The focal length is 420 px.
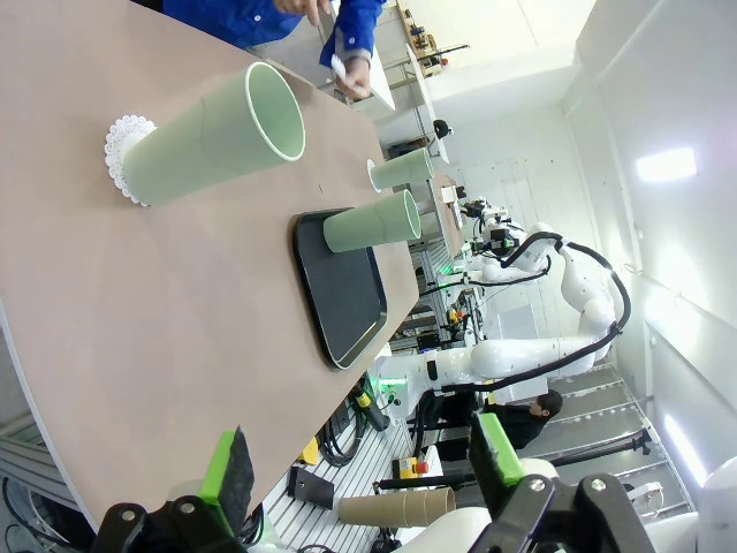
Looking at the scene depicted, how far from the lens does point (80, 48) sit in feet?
0.928

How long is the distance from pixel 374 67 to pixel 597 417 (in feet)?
14.145

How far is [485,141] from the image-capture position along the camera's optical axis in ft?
15.814

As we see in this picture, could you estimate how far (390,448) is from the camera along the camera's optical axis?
1.197m

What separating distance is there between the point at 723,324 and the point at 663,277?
3.258 feet

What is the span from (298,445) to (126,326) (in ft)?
0.959

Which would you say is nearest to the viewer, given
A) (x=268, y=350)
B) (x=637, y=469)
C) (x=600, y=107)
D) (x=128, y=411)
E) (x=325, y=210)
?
(x=128, y=411)

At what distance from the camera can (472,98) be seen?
411.7 cm

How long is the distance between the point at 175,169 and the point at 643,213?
4.130 m

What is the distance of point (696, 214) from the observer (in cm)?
239.3

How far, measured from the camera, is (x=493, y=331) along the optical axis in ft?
9.156

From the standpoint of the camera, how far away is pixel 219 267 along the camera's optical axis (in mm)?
448

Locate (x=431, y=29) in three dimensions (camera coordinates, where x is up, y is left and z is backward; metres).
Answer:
(3.001, -0.767, -4.319)

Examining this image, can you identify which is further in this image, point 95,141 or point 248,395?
point 248,395

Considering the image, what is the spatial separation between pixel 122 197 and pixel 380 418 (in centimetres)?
89.9

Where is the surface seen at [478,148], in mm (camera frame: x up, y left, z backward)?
(1641, -1375, -4852)

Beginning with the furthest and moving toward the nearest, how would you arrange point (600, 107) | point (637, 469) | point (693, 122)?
1. point (600, 107)
2. point (637, 469)
3. point (693, 122)

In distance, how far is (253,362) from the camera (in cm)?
47.2

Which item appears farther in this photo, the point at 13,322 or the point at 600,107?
the point at 600,107

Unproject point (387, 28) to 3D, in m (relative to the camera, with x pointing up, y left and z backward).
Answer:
(2.694, -0.220, -3.888)

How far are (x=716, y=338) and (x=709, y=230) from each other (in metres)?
0.794

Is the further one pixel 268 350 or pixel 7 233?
pixel 268 350

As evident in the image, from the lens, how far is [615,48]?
9.551 feet
